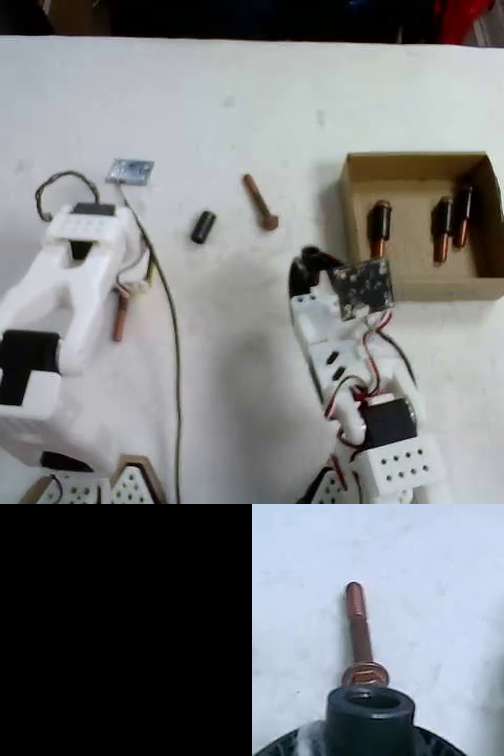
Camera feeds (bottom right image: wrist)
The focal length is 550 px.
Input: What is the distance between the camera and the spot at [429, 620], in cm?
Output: That's 27.5 cm.
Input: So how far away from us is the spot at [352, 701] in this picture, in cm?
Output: Somewhere near 12.3 cm.
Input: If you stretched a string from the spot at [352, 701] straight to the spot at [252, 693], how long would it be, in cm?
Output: roughly 12.8 cm
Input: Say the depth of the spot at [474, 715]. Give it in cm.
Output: 23.4 cm or so.
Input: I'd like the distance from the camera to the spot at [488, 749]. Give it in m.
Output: I'd say 0.222 m.
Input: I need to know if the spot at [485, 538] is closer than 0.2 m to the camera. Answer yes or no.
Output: No
